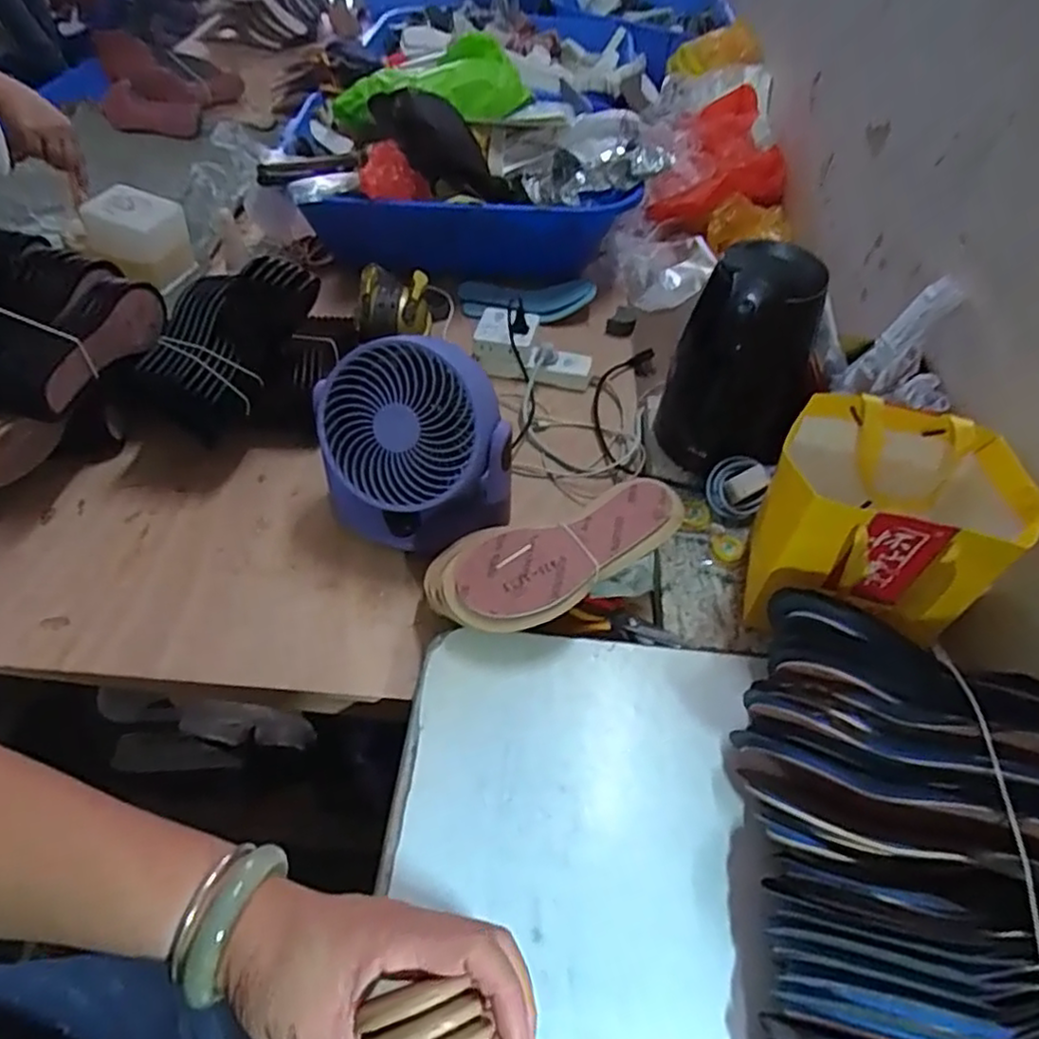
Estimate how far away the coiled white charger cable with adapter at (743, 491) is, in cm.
79.4
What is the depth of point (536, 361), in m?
0.97
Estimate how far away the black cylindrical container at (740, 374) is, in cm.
76.9
